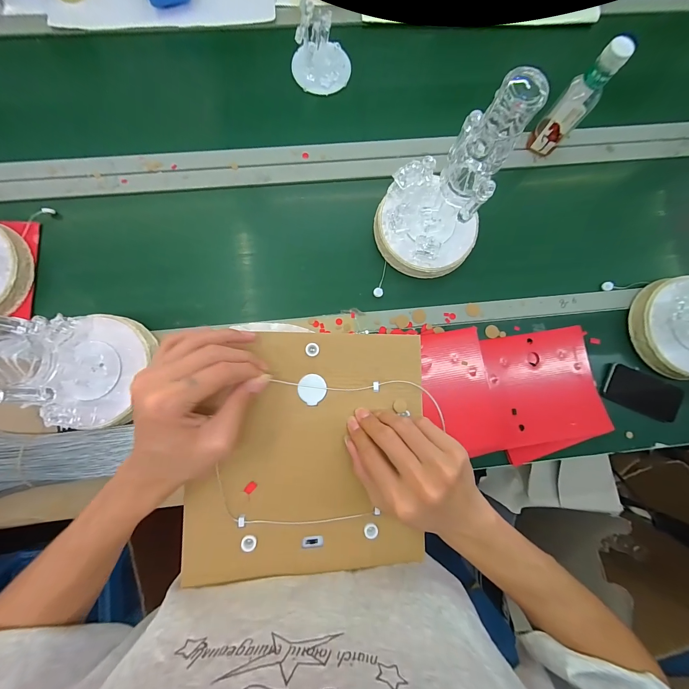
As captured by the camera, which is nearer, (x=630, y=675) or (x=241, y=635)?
(x=241, y=635)

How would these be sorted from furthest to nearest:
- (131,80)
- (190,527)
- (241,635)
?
(131,80) > (190,527) > (241,635)

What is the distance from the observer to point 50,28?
66.9cm

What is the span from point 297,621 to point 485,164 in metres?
0.54

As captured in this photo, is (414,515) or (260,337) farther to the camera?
(260,337)

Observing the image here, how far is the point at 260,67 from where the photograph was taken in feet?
3.24

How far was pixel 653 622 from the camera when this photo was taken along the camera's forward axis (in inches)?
40.21

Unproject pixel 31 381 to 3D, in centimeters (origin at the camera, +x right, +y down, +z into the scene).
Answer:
(-42.8, 5.0, 41.9)

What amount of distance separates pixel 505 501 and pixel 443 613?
598 millimetres

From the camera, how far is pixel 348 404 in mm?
293

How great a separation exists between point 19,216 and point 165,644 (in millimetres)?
881

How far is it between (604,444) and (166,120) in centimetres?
160.9

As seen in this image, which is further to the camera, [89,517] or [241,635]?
[89,517]

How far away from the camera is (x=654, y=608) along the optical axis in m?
1.01

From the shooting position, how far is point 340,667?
0.18 metres

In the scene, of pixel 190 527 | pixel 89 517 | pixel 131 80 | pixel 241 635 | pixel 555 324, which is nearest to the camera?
pixel 241 635

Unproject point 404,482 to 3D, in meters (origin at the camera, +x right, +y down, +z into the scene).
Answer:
(0.045, 0.105, 0.232)

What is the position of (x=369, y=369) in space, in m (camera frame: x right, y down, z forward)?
(0.025, 0.024, 0.302)

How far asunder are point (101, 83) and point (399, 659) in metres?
1.42

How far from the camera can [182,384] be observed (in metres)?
0.20

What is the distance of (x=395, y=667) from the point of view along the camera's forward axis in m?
0.19

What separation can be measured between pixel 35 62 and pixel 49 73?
0.03 m

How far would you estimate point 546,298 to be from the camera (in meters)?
0.68
